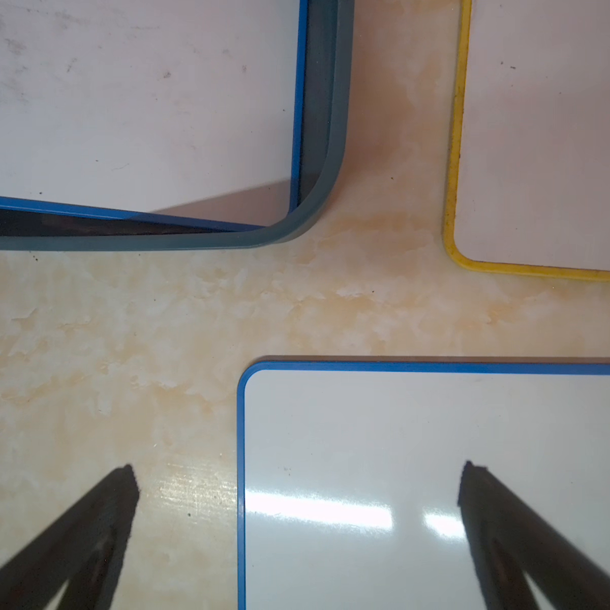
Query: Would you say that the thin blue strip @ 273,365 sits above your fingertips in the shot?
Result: yes
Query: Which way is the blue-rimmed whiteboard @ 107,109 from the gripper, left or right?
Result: left
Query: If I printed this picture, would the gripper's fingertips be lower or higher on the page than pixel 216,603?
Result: higher
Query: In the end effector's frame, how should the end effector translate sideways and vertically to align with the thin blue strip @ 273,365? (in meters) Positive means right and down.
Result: (-0.014, 0.059)
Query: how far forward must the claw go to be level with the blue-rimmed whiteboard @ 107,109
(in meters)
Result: 0.235
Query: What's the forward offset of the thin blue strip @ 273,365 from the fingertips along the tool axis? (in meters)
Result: 0.134
